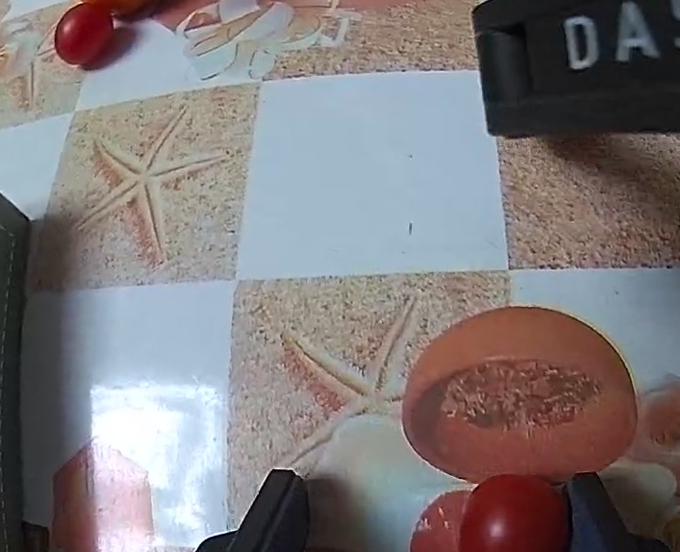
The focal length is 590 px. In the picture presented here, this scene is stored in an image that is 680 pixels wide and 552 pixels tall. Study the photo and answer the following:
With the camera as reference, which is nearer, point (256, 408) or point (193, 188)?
point (256, 408)

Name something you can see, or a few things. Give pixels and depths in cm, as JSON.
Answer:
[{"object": "red tomato", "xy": [514, 533], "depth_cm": 9.9}]

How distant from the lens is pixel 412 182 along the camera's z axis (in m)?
0.150

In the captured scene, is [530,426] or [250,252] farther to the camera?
[250,252]

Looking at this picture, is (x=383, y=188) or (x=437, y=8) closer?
(x=383, y=188)

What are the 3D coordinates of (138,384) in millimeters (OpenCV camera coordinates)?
(-51, 26, 140)

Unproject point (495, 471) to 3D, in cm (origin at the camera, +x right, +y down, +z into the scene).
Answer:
(3.3, 4.2, 12.0)

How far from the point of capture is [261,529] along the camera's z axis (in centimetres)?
9.5

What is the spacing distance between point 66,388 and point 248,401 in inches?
2.05

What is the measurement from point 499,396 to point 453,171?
0.059 metres

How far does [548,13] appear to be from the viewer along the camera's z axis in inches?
2.41

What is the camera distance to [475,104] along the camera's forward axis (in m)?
0.157

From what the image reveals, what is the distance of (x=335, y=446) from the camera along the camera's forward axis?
0.128 meters

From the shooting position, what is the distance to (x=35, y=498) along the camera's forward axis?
0.436 ft

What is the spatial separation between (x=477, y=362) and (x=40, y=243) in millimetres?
129

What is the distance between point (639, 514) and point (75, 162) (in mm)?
184

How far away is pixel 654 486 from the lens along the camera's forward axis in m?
0.113

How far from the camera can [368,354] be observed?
0.441ft
